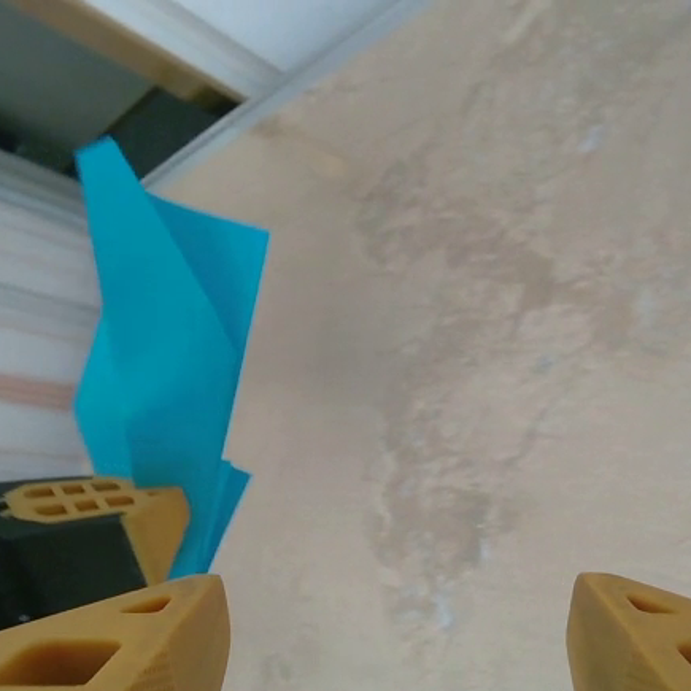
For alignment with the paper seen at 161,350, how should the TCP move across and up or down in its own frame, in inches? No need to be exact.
4in left, then 1in down

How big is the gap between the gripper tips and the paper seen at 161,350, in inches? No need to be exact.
~7in

